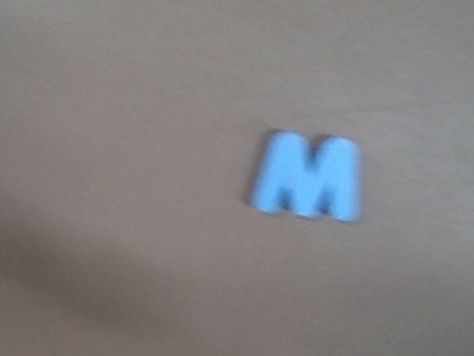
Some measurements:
gripper opening for the blue letter located at x=307, y=183: 2.7cm
the blue letter located at x=307, y=183 end-to-end length: 3.8cm
